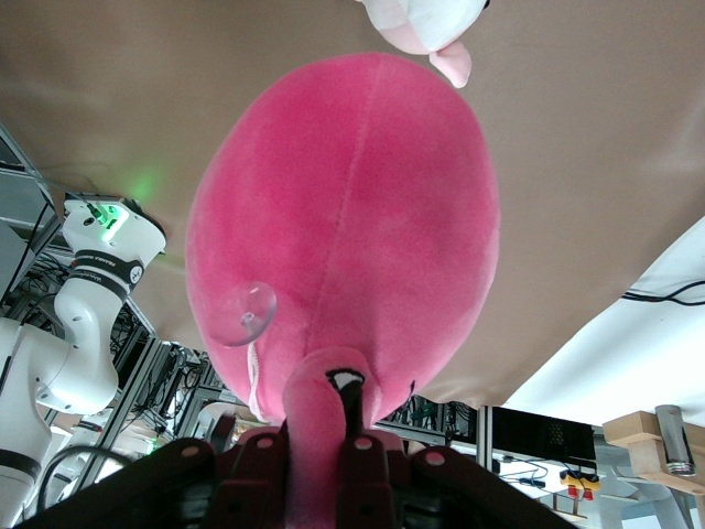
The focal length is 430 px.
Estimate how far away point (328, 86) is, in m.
0.176
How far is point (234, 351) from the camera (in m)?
0.160
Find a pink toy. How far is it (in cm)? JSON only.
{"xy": [346, 195], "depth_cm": 16.2}
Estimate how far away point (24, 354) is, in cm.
68.4
